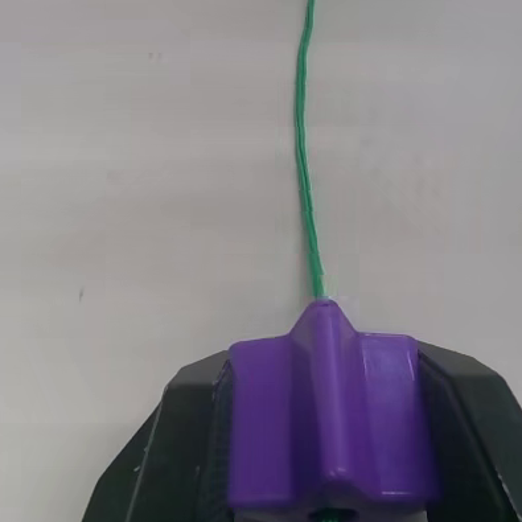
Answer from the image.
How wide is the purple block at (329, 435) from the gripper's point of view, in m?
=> 0.030 m
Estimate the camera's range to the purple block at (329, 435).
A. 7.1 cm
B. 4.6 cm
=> A
